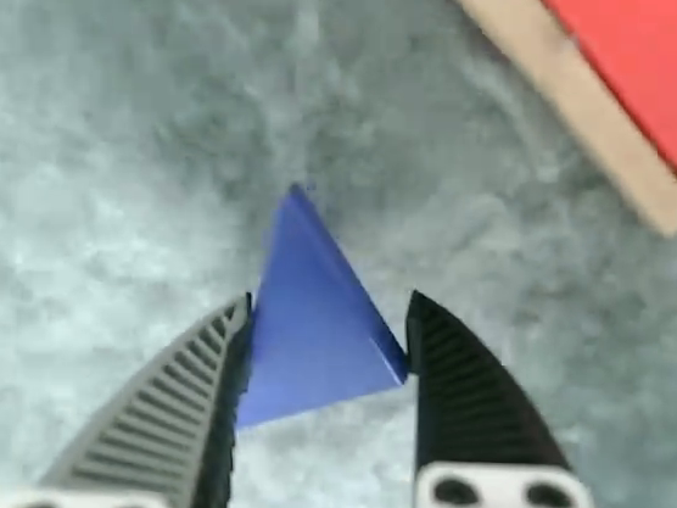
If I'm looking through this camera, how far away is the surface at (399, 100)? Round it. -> Approx. 0.12 m
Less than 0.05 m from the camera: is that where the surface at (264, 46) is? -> No
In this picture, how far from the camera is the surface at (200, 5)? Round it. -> Approx. 0.11 m
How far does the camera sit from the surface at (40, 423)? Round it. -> Approx. 0.17 m
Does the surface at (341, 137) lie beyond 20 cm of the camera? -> No
